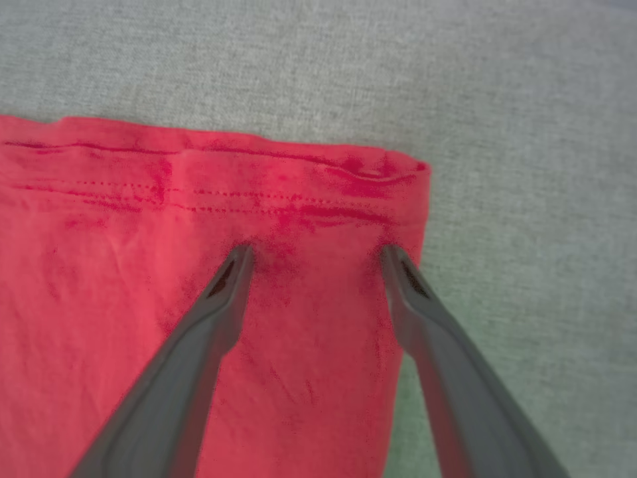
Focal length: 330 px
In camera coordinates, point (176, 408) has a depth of 6.1 centimetres.
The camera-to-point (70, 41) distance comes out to 13.9 centimetres.
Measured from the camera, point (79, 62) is 13.8 centimetres away.
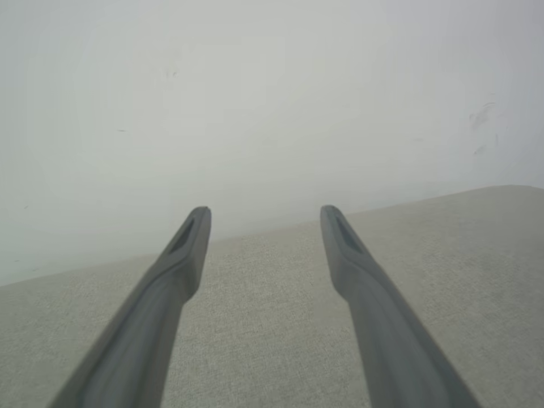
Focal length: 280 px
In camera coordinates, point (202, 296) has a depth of 31.7 centimetres.
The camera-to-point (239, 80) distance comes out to 51.4 centimetres.
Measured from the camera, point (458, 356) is 22.6 centimetres away.
